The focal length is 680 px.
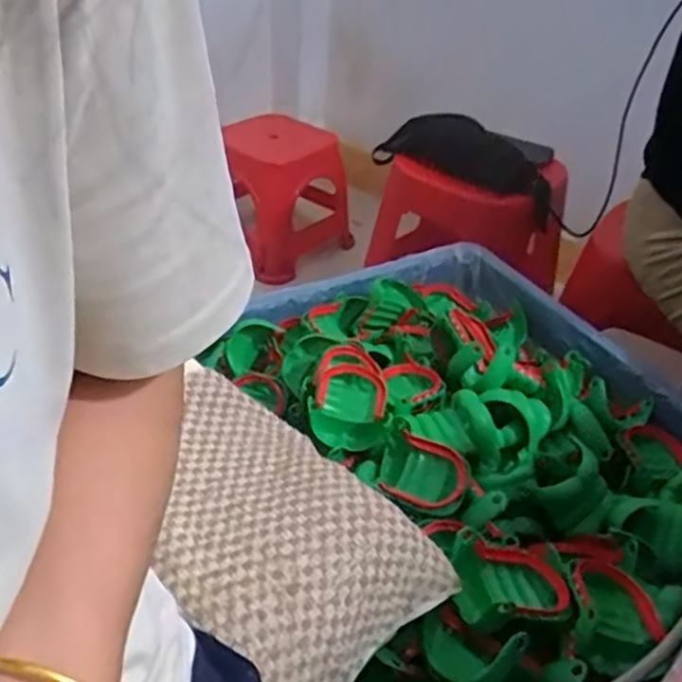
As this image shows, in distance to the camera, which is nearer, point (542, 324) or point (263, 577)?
point (263, 577)

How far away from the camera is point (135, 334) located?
0.291 m

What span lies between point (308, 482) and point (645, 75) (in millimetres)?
971

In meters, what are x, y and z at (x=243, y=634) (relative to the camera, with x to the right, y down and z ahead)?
(-0.065, 0.197, 0.459)

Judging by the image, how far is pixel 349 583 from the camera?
497 mm

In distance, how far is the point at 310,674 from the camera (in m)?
0.464

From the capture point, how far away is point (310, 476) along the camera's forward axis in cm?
57.1

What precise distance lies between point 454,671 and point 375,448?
0.249m

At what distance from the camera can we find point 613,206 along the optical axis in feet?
3.897

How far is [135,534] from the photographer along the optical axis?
30.7 cm

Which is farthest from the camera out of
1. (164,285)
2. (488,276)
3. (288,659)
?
(488,276)

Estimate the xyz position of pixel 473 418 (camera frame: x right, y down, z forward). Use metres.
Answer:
(0.139, 0.081, 0.720)

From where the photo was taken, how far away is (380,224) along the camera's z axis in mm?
1315

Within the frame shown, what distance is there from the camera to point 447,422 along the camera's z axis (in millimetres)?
729

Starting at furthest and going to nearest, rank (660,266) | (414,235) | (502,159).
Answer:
(414,235)
(502,159)
(660,266)

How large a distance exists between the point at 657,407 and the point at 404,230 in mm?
628

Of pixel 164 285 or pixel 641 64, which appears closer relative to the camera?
pixel 164 285

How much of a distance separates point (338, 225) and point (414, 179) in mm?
637

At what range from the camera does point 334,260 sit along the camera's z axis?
1896 millimetres

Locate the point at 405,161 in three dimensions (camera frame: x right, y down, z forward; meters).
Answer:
(0.117, -0.325, 1.236)

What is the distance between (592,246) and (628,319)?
16.4 cm

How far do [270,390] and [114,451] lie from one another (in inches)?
20.36
